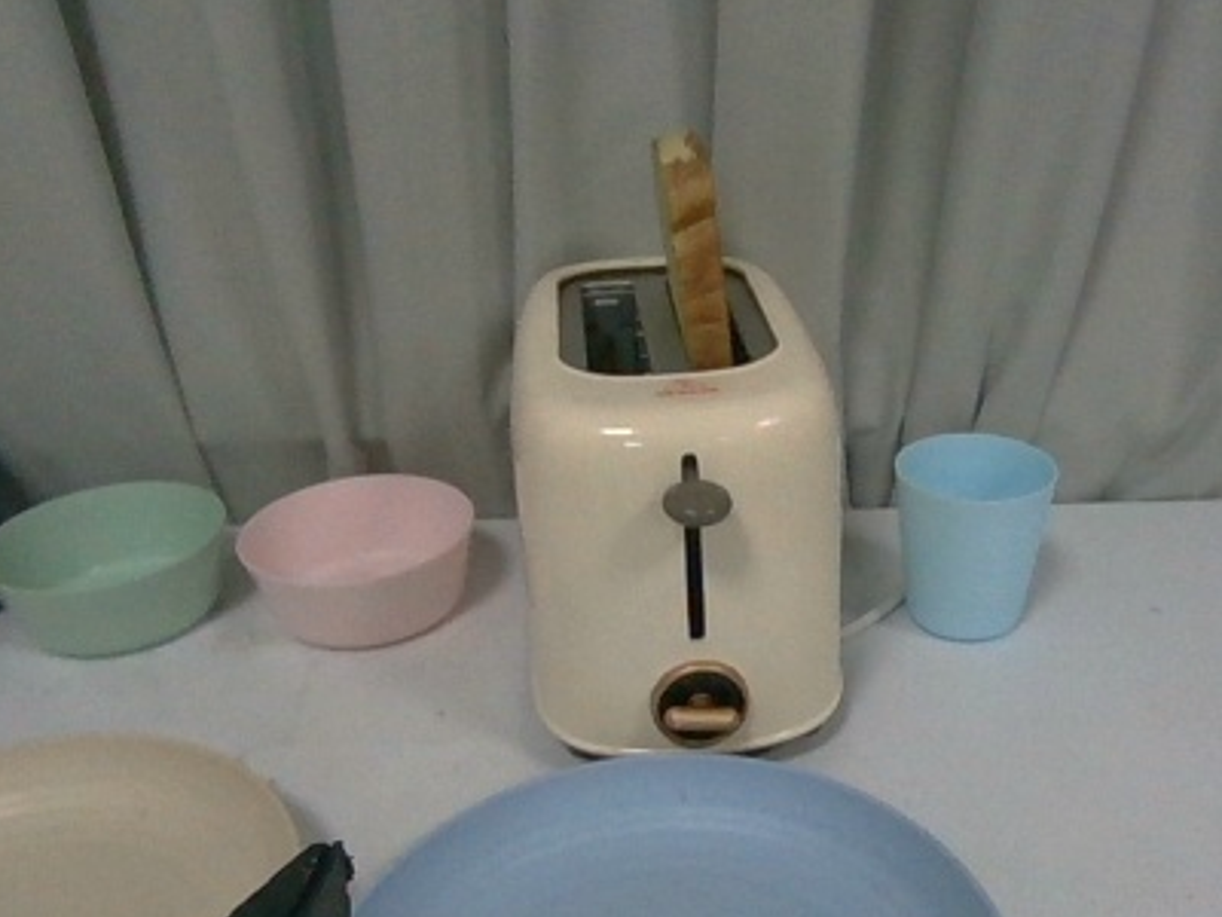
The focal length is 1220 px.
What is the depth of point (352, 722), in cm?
56.4
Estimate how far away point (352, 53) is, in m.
0.56
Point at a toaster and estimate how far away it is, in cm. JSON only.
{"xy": [679, 487], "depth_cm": 44.0}
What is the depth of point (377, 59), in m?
0.57
